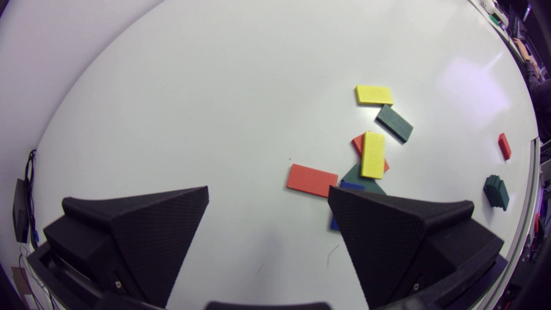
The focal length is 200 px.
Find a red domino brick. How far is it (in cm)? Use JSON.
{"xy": [308, 180], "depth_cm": 16.3}
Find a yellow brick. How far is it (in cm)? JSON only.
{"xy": [373, 139], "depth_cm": 15.9}
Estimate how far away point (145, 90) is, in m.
0.229
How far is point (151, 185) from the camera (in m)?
0.182
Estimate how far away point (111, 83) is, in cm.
25.3
